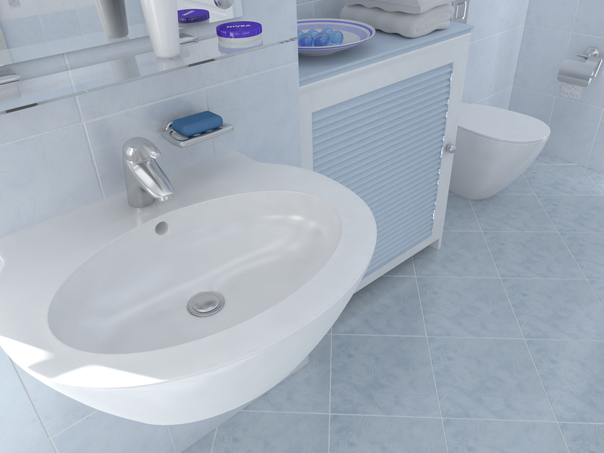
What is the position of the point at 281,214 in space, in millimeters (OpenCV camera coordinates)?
(-41, -23, 1050)

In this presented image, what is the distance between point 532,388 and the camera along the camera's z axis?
1.63m

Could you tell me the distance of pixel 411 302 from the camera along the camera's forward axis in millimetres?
1982

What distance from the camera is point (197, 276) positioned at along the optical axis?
39.4 inches

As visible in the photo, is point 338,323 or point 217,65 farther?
point 338,323

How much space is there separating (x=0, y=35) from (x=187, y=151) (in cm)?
40

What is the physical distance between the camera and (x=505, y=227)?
7.80 ft

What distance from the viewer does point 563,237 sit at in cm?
230

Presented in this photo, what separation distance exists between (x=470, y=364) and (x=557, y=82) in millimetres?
1800

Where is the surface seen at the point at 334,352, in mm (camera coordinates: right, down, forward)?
(112, 429, 1784)

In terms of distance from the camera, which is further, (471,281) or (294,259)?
(471,281)

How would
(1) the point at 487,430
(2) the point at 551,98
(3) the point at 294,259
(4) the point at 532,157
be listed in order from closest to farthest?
1. (3) the point at 294,259
2. (1) the point at 487,430
3. (4) the point at 532,157
4. (2) the point at 551,98

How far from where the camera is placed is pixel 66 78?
0.78 meters

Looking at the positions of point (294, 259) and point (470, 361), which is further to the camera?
point (470, 361)

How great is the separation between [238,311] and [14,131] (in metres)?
0.48

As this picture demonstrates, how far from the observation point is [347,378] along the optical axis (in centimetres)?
169

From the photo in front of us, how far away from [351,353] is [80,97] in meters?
1.22

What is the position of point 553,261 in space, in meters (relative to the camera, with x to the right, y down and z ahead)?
(1.04, 0.14, 2.16)

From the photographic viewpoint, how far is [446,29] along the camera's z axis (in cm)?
172

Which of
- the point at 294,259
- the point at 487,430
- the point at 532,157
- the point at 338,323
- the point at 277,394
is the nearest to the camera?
the point at 294,259

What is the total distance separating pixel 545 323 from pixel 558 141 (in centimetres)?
143

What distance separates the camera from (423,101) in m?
1.76

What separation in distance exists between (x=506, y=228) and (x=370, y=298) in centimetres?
81
